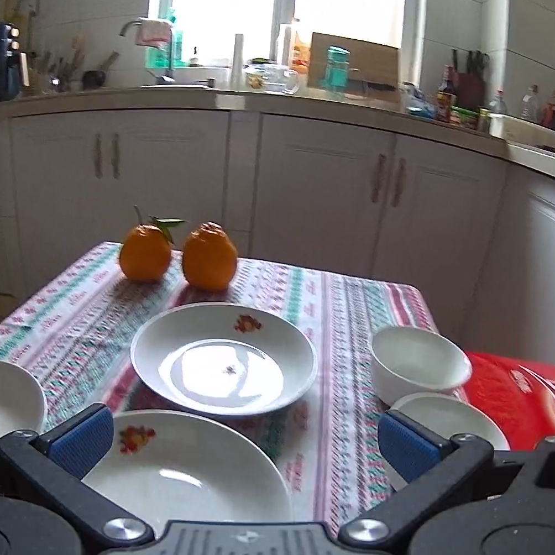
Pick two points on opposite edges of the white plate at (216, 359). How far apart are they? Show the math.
Physical span ≈ 18.2 cm
Edges: (131, 345), (316, 375)
Span in pixels = √((316 − 131)² + (375 − 345)²) = 187 px
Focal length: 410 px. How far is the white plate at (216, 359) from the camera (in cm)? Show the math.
Distance = focal length × physical span ÷ span in pixels = 410 × 18.2 ÷ 187 = 39.9 cm
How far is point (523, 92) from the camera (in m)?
1.043
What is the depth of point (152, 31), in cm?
119.4
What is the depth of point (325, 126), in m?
1.037
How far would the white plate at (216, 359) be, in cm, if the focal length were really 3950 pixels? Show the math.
Distance = focal length × physical span ÷ span in pixels = 3950 × 18.2 ÷ 187 = 384.4 cm
